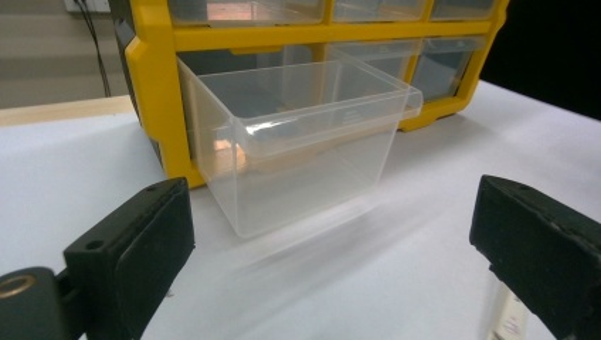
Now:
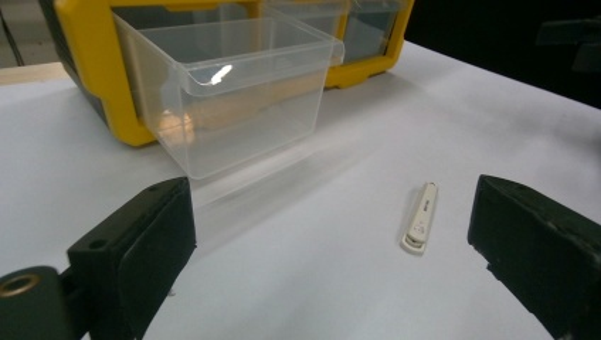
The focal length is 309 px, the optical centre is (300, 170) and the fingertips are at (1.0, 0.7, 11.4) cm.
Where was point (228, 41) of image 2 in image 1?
[290, 85]
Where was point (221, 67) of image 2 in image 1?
[282, 123]
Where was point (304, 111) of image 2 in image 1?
[367, 162]
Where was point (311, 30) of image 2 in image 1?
[381, 75]
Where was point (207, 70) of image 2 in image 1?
[266, 126]
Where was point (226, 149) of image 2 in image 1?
[278, 205]
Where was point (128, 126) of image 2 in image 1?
[181, 169]
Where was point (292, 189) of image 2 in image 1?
[349, 252]
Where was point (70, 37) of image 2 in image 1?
[134, 82]
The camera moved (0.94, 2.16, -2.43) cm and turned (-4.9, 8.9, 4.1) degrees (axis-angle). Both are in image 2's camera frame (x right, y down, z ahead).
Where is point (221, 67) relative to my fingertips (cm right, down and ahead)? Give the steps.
Match in image 1: (282, 123)
Lens distortion: small
Without the rotation = (282, 123) rotated by (4.9, -8.9, -4.1) degrees = (228, 97)
Shift in y = 97 - 67 = 30 px
Pixels from centre = 97 - 170 = -73 px
Depth = (focal length × move down - pixels from centre × move ahead) / shift = (309 × 2.16 - (-73) × (-2.43)) / 30 = (667.44 - 177.39) / 30 = 490.05 / 30 = 16.3 cm
Right of the camera = (x - centre x) × depth / focal length = (221 - 300) × 16.3 / 309 = -4.2 cm
Down from the camera = (y - centre y) × depth / focal length = (67 - 170) × 16.3 / 309 = -5.4 cm
From the fingertips = (right, down, depth) - fingertips = (-4.2, -5.4, 16.3) - (1.0, 0.7, 11.4) = (-5.2, -6.1, 4.9) cm
Between the fingers? no
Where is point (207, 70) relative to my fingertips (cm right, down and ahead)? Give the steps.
Match in image 1: (266, 126)
Lens distortion: small
Without the rotation = (266, 126) rotated by (4.9, -8.9, -4.1) degrees = (211, 101)
Shift in y = 101 - 70 = 31 px
Pixels from centre = 101 - 170 = -69 px
Depth = (focal length × move down - pixels from centre × move ahead) / shift = (309 × 2.16 - (-69) × (-2.43)) / 31 = (667.44 - 167.67) / 31 = 499.77 / 31 = 16.1 cm
Right of the camera = (x - centre x) × depth / focal length = (207 - 300) × 16.1 / 309 = -4.8 cm
Down from the camera = (y - centre y) × depth / focal length = (70 - 170) × 16.1 / 309 = -5.2 cm
From the fingertips = (right, down, depth) - fingertips = (-4.8, -5.2, 16.1) - (1.0, 0.7, 11.4) = (-5.8, -5.9, 4.7) cm
Between the fingers? no
